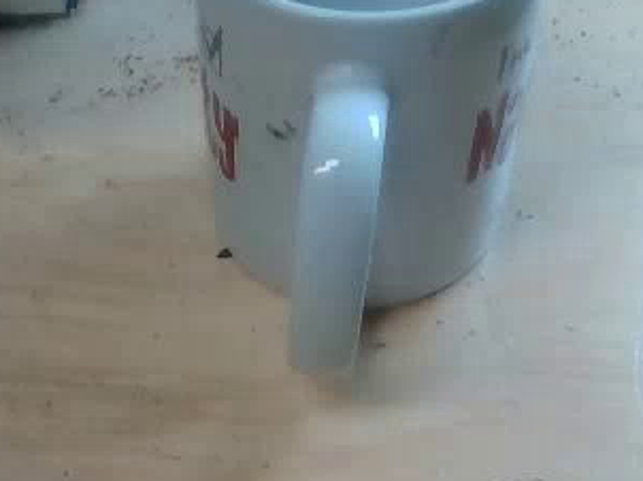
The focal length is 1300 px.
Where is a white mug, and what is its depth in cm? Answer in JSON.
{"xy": [371, 71], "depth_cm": 27.5}
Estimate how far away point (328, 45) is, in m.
0.27
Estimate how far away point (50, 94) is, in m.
0.40
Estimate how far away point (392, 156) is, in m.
0.29
